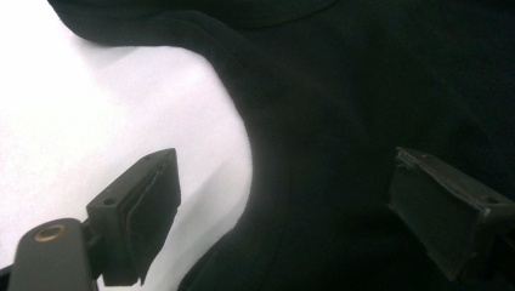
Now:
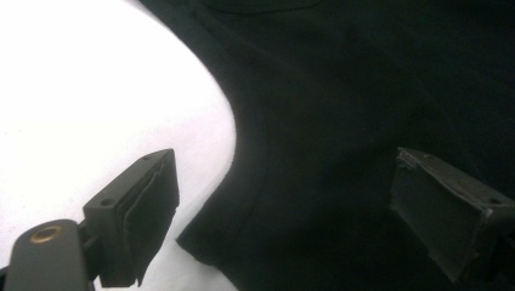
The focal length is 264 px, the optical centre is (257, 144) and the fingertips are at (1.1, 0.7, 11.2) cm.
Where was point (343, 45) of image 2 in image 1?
[360, 51]
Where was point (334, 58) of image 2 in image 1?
[350, 66]
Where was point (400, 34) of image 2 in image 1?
[425, 37]
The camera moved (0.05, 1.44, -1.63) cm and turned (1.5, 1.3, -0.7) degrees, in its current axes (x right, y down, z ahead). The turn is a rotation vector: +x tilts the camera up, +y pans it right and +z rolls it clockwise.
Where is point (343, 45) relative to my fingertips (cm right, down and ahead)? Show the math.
Match in image 1: (360, 51)
Lens distortion: small
With the camera's turn undone = (360, 51) rotated by (-1.5, -1.3, 0.7) degrees = (353, 61)
Parallax in y = 61 - 45 = 16 px
Pixels from centre = 61 - 144 = -83 px
Depth = (focal length · move down - pixels from centre · move ahead) / parallax = (264 · 1.44 - (-83) · (-1.63)) / 16 = (380.16 - 135.29) / 16 = 244.87 / 16 = 15.3 cm
Right of the camera = (x - centre x) · depth / focal length = (343 - 257) · 15.3 / 264 = 5.0 cm
Down from the camera = (y - centre y) · depth / focal length = (45 - 144) · 15.3 / 264 = -5.7 cm
From the fingertips = (right, down, depth) - fingertips = (5.0, -5.7, 15.3) - (1.1, 0.7, 11.2) = (3.9, -6.4, 4.1) cm
Between the fingers? no
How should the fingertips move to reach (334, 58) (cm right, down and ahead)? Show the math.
Match in image 1: (350, 66)
Lens distortion: small
With the camera's turn undone = (350, 66) rotated by (-1.5, -1.3, 0.7) degrees = (344, 75)
Parallax in y = 75 - 58 = 17 px
Pixels from centre = 75 - 144 = -69 px
Depth = (focal length · move down - pixels from centre · move ahead) / parallax = (264 · 1.44 - (-69) · (-1.63)) / 17 = (380.16 - 112.47) / 17 = 267.69 / 17 = 15.7 cm
Right of the camera = (x - centre x) · depth / focal length = (334 - 257) · 15.7 / 264 = 4.6 cm
Down from the camera = (y - centre y) · depth / focal length = (58 - 144) · 15.7 / 264 = -5.1 cm
From the fingertips = (right, down, depth) - fingertips = (4.6, -5.1, 15.7) - (1.1, 0.7, 11.2) = (3.5, -5.8, 4.5) cm
Between the fingers? no
